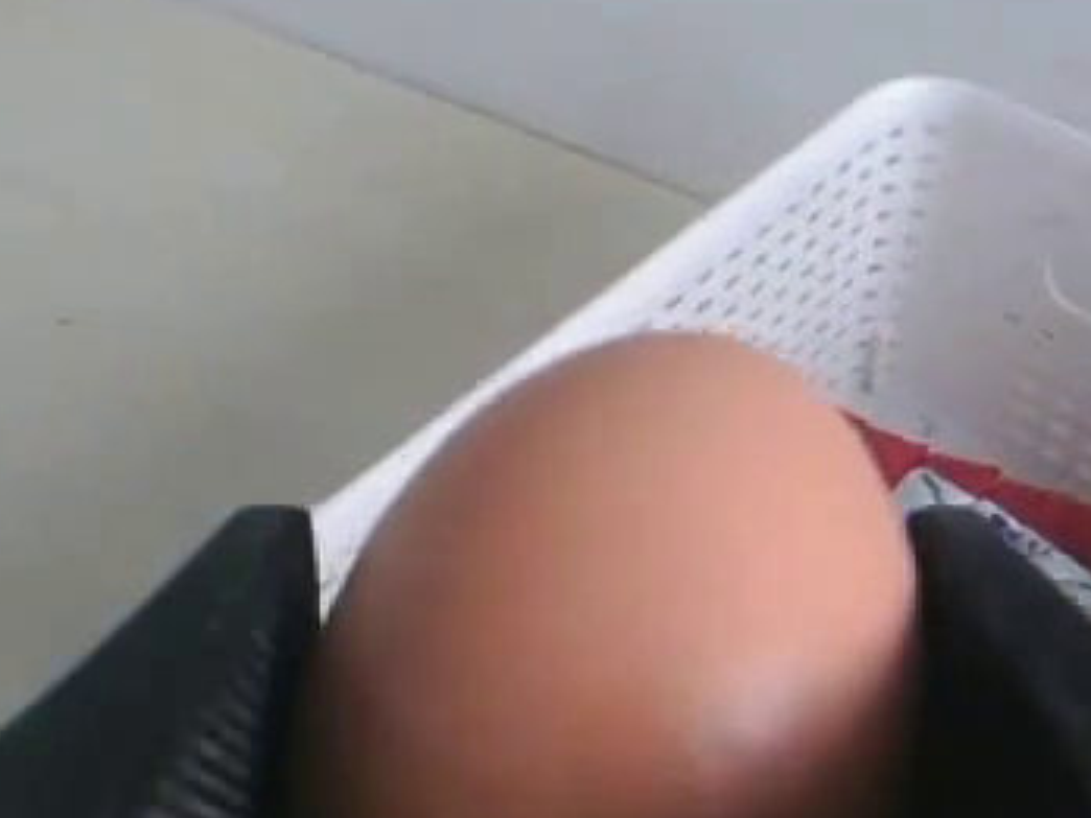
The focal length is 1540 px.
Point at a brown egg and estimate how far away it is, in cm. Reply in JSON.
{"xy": [606, 731], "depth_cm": 8.9}
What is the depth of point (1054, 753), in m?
0.09
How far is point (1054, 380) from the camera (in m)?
0.36
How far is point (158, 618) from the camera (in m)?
0.10
